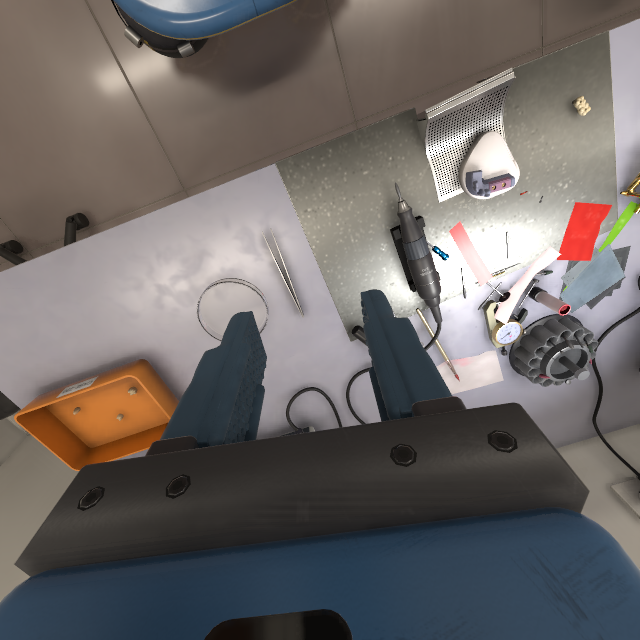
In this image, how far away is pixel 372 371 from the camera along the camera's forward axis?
0.426ft

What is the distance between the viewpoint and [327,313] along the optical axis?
427mm

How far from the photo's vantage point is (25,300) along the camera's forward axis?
380 mm

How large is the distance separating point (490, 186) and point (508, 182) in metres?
0.020

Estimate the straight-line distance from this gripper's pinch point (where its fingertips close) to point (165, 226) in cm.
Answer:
28.5

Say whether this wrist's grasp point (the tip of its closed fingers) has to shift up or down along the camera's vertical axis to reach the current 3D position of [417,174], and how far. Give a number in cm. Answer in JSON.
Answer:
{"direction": "up", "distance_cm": 16.6}

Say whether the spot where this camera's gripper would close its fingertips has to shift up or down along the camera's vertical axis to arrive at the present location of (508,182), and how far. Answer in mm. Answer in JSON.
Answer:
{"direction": "up", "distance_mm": 153}

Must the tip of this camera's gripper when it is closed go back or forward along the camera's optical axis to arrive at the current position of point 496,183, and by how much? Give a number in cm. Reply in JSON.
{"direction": "forward", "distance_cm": 19.0}

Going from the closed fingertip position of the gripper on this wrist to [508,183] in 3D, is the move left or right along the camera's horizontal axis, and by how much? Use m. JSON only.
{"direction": "right", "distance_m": 0.210}

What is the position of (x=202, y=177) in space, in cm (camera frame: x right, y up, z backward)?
(-39.0, 47.3, -104.7)

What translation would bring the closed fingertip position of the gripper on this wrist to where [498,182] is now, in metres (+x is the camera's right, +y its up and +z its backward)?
(0.199, 0.153, -0.190)

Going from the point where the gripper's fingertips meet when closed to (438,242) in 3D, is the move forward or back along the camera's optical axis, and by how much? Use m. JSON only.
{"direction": "forward", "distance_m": 0.240}

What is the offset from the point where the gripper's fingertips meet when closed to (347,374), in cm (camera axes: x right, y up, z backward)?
(4.6, -8.0, -32.6)

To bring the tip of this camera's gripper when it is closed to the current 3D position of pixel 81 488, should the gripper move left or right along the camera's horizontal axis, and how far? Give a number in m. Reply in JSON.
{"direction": "left", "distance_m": 0.044}

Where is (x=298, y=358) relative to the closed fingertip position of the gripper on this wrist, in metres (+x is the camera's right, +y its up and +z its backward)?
(-0.027, -0.053, -0.304)

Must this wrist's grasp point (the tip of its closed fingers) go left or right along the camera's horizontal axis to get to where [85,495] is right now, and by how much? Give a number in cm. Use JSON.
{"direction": "left", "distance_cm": 4.2}

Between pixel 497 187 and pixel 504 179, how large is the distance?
0.011 m

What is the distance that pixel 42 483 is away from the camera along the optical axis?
1.058 metres

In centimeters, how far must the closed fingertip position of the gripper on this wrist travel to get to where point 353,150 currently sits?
26.2
